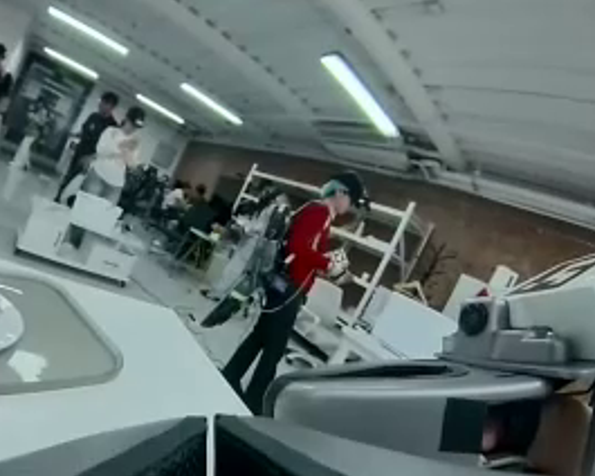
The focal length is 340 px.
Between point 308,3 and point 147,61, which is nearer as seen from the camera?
point 308,3

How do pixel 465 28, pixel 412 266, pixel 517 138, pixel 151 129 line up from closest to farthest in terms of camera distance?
pixel 465 28, pixel 517 138, pixel 412 266, pixel 151 129

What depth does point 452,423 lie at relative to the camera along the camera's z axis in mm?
110

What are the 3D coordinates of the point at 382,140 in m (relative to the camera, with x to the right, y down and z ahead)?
(1.088, -1.209, 4.278)

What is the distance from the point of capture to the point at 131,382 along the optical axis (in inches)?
14.39

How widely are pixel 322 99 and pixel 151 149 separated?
254.0cm

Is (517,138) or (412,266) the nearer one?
(517,138)

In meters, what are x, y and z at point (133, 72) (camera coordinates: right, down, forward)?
(-2.430, -2.626, 4.572)

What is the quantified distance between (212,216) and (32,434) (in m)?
4.14

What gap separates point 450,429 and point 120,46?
5269 millimetres

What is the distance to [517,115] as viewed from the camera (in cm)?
287.1

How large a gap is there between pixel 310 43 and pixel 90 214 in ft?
8.76

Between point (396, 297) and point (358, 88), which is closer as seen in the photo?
point (396, 297)

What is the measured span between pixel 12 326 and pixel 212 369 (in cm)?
32.3

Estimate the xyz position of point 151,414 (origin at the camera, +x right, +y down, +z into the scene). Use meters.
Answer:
(-0.156, 0.202, 0.332)

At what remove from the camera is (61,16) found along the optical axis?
10.992 ft

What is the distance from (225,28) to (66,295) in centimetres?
391.1

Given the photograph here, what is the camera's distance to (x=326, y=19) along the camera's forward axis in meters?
2.73

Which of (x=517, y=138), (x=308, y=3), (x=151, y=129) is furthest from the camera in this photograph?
(x=151, y=129)

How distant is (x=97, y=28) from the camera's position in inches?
146.15

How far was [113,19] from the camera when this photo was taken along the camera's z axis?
3835 millimetres

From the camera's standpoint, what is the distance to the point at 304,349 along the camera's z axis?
3.52 metres

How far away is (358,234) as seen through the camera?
13.858ft
